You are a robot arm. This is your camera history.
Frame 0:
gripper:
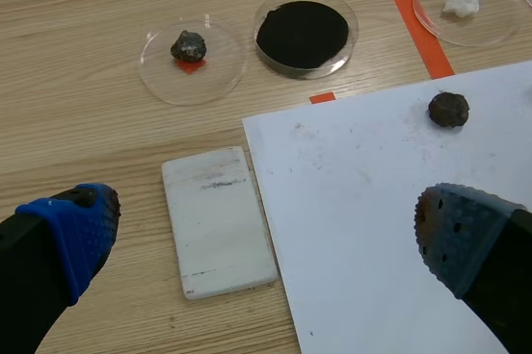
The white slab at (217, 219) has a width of 6.3 centimeters.
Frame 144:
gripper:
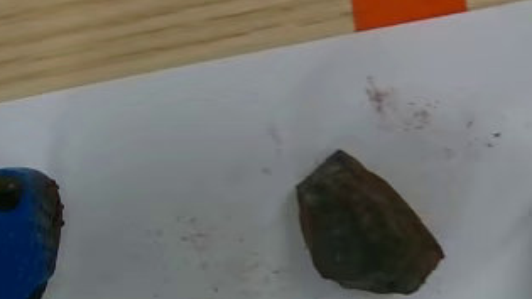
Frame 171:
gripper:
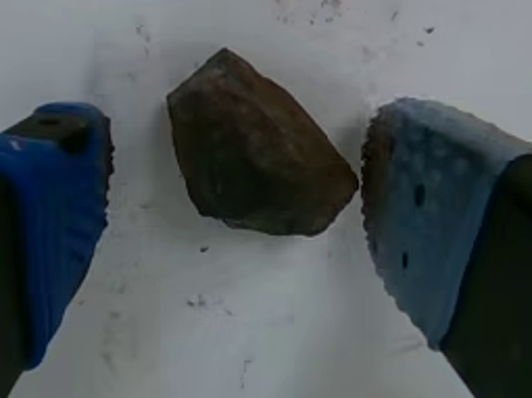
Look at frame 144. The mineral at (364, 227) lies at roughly 10.8 centimeters from the camera.
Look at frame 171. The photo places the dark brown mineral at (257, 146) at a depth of 10.3 centimeters.
